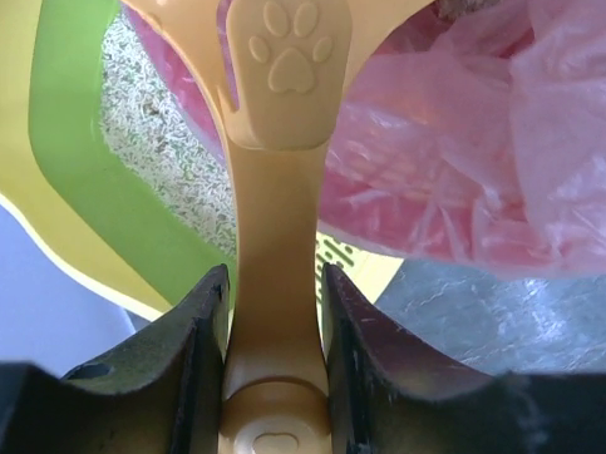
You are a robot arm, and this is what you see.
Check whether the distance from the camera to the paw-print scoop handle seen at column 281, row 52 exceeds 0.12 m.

no

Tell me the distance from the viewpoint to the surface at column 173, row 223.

about 0.493 m

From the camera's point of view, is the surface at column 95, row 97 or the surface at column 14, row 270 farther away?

the surface at column 14, row 270

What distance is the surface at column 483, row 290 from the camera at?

about 0.371 m

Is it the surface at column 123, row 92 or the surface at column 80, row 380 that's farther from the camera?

the surface at column 123, row 92

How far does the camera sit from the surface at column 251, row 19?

about 0.091 m

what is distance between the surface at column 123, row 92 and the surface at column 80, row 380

about 0.461 m

